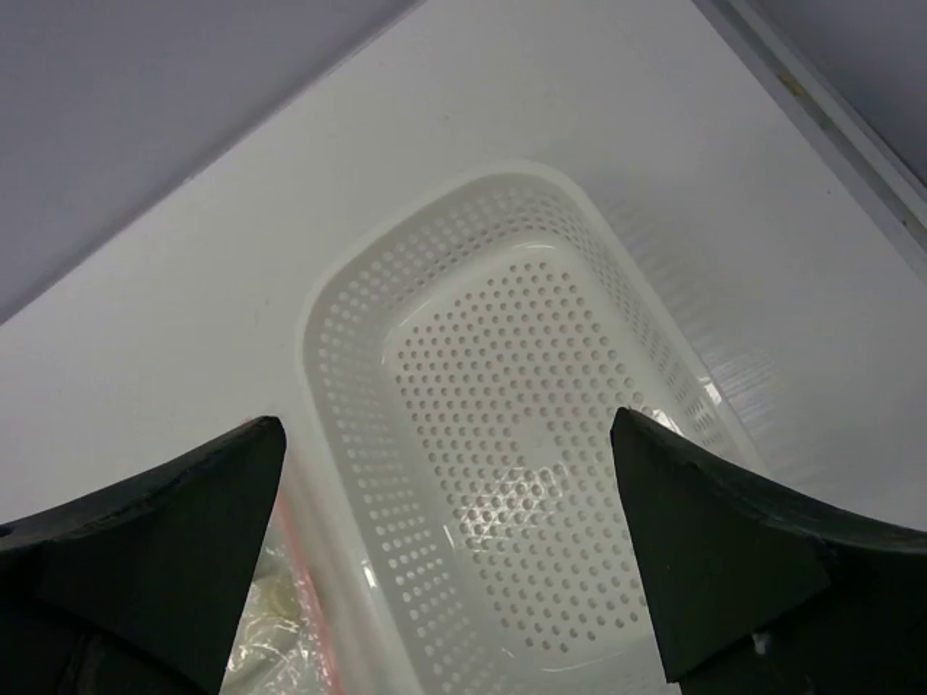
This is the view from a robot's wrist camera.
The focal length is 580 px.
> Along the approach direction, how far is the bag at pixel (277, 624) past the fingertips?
0.047 m.
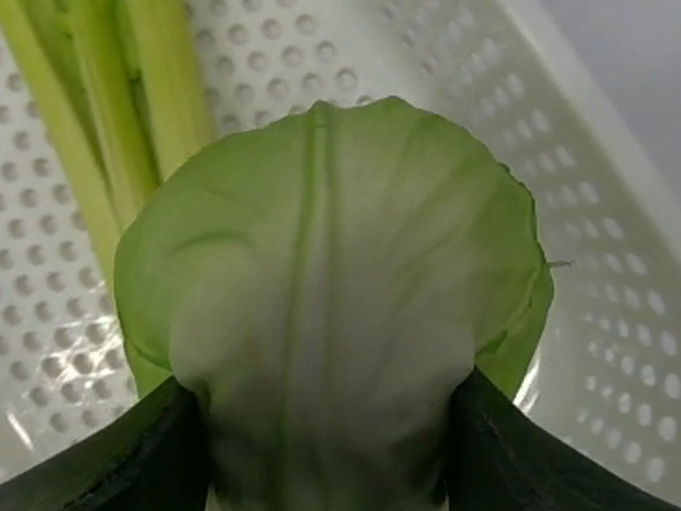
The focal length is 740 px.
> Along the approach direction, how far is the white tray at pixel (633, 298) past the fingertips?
0.051 m.
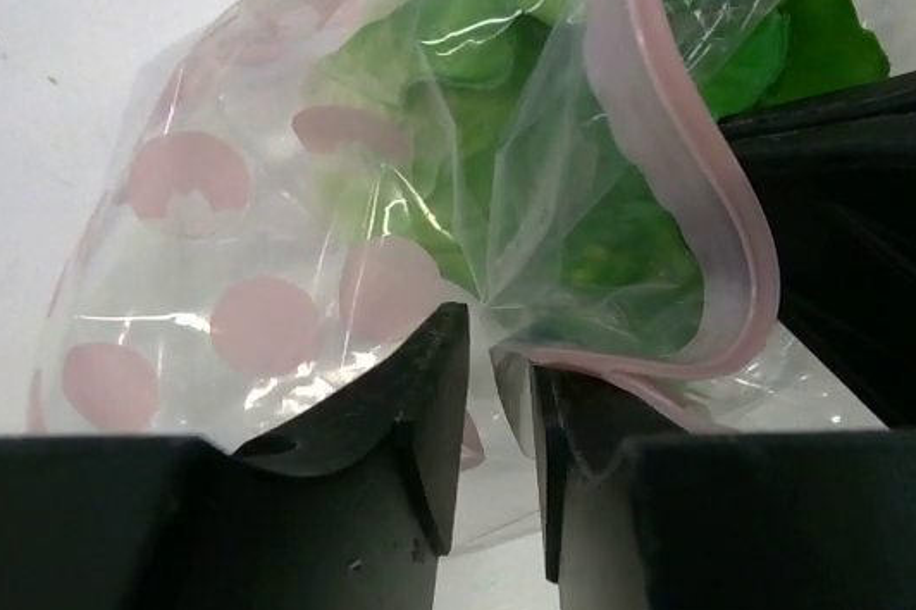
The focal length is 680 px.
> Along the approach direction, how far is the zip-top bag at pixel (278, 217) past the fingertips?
0.088 m.
